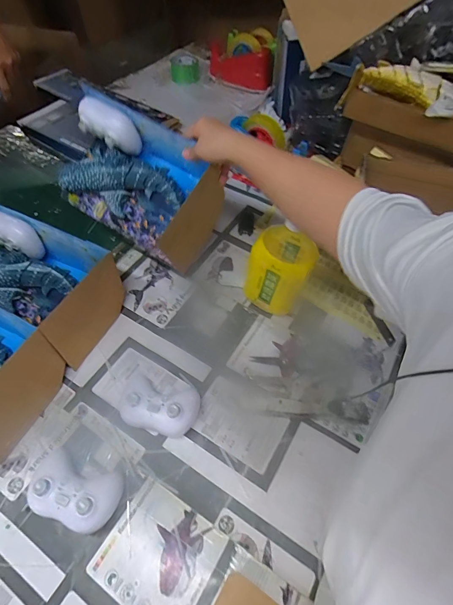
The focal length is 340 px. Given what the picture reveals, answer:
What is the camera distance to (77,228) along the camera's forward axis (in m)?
0.75

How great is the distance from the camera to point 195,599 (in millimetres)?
386

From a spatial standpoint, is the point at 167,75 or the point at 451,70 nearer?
the point at 451,70

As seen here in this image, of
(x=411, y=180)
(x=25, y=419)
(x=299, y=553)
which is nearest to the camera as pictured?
(x=299, y=553)

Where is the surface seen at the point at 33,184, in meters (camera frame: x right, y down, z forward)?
(-0.474, -0.289, 0.825)

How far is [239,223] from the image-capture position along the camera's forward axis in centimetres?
72.4

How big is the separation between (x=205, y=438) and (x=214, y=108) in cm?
103.8

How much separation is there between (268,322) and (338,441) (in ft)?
0.72

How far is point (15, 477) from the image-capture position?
0.46 meters

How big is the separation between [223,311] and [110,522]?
0.35 m

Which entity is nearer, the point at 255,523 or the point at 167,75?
the point at 255,523

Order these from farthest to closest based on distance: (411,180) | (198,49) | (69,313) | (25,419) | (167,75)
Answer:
(198,49)
(167,75)
(411,180)
(69,313)
(25,419)

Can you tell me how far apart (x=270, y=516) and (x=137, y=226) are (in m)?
0.48

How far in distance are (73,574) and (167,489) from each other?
0.441 feet

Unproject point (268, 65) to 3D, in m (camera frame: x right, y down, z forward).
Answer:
(0.131, -0.744, 1.059)

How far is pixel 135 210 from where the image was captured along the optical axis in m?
0.59

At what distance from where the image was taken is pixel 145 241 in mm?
574

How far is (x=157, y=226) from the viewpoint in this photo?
57.6 centimetres

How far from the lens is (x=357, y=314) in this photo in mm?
607

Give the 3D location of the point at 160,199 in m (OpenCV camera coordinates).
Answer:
(-0.114, -0.178, 0.580)

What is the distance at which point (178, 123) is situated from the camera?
97.4 cm

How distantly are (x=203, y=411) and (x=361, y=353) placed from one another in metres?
0.28

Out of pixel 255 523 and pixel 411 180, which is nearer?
pixel 255 523
